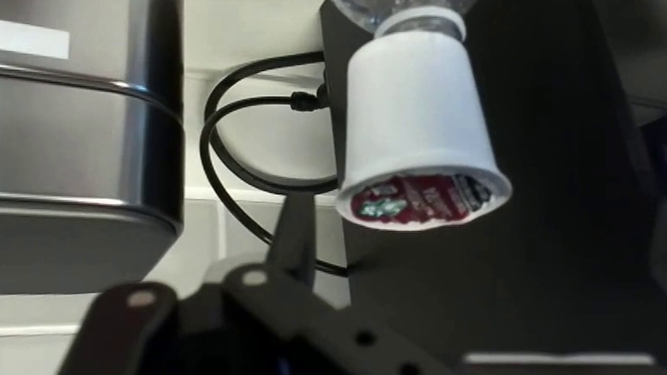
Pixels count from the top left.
Operator: Where in the image can you see a white coffee pod? Answer in JSON.
Robot: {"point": [418, 105]}
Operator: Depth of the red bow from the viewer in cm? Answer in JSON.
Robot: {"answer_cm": null}
